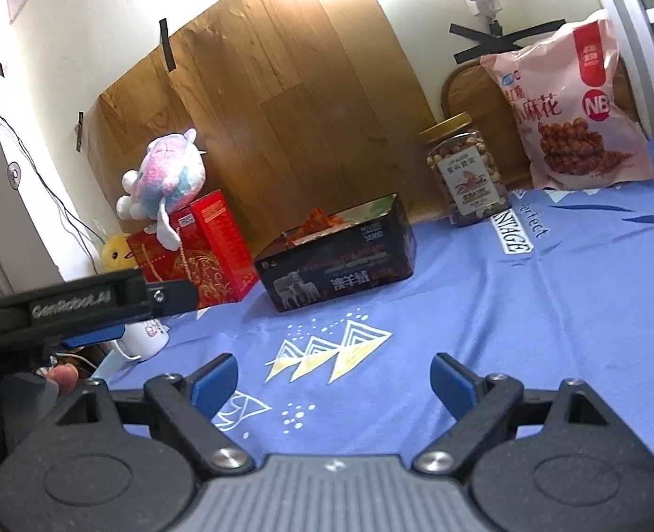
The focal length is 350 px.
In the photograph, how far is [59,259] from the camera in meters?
0.67

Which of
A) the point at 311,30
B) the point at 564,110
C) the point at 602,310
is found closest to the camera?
the point at 602,310

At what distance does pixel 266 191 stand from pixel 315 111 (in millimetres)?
161

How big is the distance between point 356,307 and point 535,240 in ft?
0.77

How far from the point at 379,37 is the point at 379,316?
399 millimetres

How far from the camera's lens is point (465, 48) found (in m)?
0.42

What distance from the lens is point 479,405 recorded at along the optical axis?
0.234ft

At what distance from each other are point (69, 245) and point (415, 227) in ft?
2.62

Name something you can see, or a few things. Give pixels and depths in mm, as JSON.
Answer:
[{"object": "gold lid", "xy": [447, 128], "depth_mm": 431}]

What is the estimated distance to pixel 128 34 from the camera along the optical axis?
0.51 meters

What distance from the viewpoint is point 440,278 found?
0.40 m

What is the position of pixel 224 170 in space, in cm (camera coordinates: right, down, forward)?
(-18.2, -16.9, 58.4)

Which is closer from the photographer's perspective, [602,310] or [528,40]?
[602,310]

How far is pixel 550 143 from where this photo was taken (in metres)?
0.37

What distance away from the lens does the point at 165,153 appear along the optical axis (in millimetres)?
528

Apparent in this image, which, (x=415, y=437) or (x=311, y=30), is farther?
(x=311, y=30)

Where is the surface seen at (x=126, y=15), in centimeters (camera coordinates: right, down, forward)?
(-41.3, -51.7, 48.6)

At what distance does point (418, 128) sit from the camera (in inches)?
19.17
